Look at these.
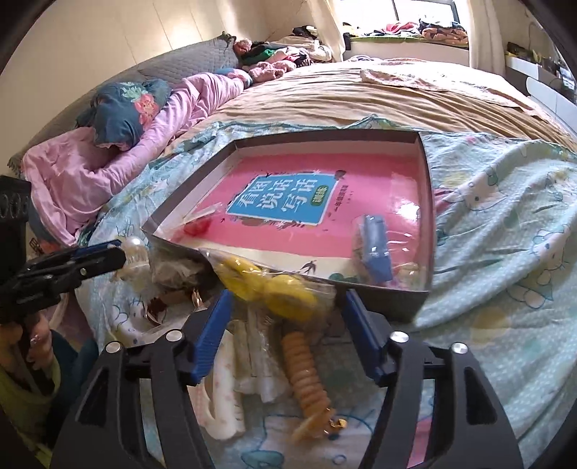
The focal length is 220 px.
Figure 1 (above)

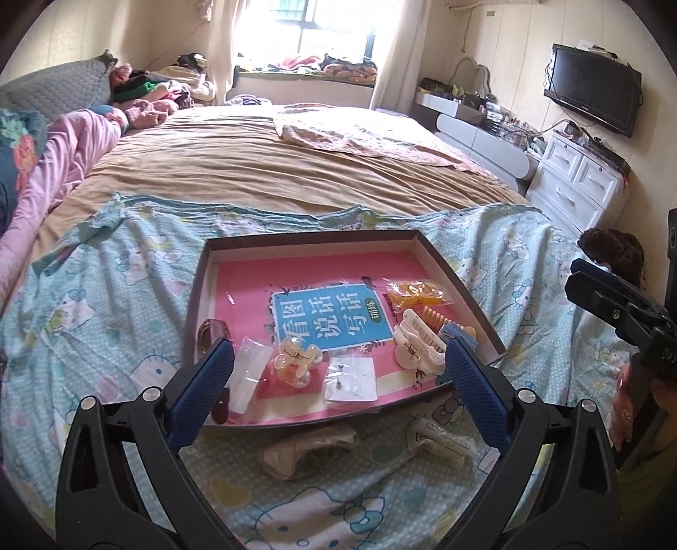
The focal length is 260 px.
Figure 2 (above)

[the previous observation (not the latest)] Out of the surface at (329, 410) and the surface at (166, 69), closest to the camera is the surface at (329, 410).
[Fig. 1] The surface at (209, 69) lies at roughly 137 cm from the camera.
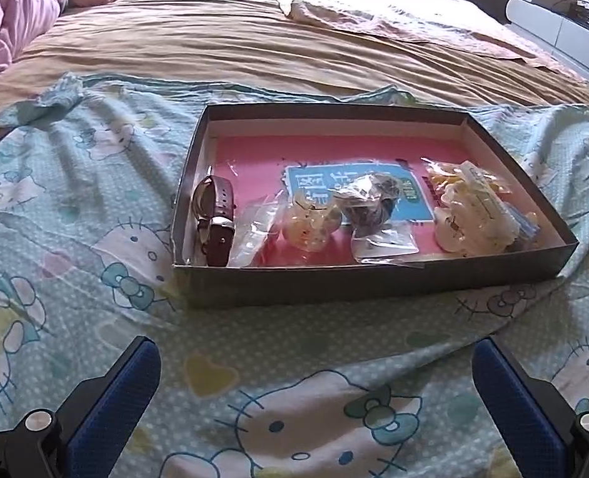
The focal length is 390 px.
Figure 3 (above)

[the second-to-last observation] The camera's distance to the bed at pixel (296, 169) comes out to 58 cm.
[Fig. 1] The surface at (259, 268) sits 14 cm from the camera.
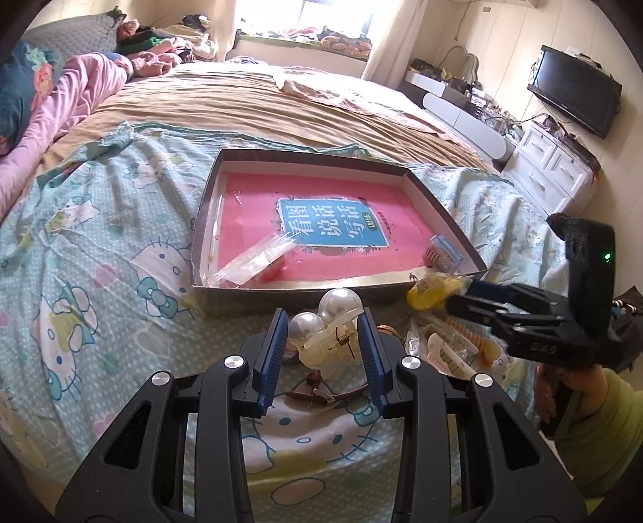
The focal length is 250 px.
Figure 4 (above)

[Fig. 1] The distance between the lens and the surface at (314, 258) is 18 cm.
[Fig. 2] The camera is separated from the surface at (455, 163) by 85 cm.
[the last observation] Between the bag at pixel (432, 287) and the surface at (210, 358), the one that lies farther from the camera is the bag at pixel (432, 287).
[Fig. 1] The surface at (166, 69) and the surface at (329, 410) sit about 194 cm from each other.
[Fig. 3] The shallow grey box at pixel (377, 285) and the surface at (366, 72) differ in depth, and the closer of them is the shallow grey box at pixel (377, 285).
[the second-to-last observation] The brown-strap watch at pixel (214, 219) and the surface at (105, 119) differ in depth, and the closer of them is the brown-strap watch at pixel (214, 219).
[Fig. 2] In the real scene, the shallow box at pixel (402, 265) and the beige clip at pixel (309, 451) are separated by 27 cm, point to point.
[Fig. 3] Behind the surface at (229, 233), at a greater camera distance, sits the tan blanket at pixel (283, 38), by 47 cm.
